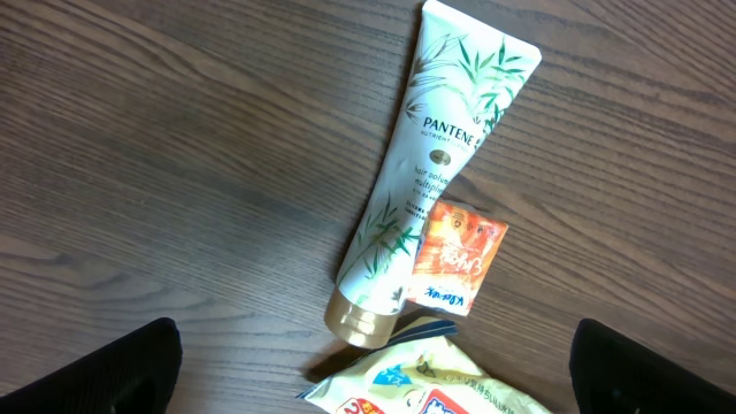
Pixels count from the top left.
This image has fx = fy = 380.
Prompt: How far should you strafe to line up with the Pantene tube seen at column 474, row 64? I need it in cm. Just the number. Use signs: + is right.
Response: 6.0

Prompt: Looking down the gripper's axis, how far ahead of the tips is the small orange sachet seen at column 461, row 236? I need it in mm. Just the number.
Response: 143

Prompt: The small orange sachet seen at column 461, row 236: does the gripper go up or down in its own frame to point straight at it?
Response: down

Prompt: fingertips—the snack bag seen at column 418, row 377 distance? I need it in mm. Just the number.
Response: 219

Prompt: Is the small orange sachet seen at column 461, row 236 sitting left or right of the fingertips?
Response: right

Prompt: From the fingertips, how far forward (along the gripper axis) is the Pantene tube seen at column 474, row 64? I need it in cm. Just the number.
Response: 15.6

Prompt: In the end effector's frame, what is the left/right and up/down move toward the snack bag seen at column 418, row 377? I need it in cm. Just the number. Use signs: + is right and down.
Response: (3.8, 17.2)

